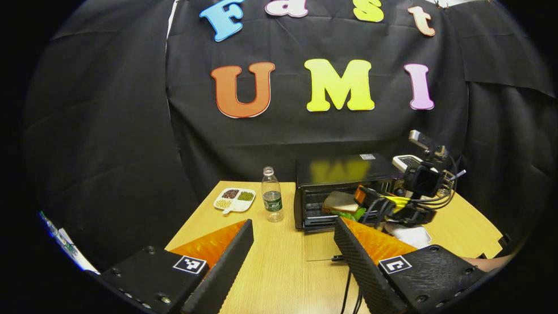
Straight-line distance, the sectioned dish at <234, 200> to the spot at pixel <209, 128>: 41.1 centimeters.
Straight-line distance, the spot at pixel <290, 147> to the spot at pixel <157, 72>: 80.9 centimeters.
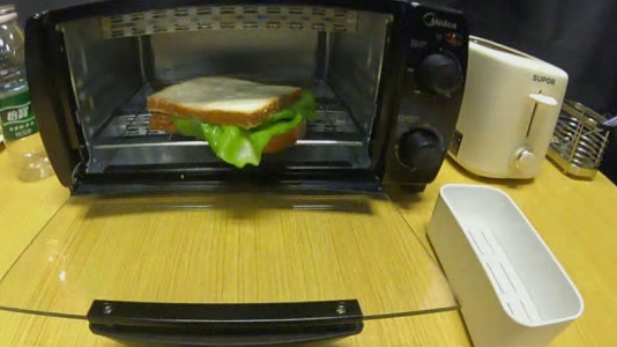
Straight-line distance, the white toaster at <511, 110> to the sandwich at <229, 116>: 26.4 centimeters.
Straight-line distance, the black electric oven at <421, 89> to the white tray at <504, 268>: 16.1 centimeters.
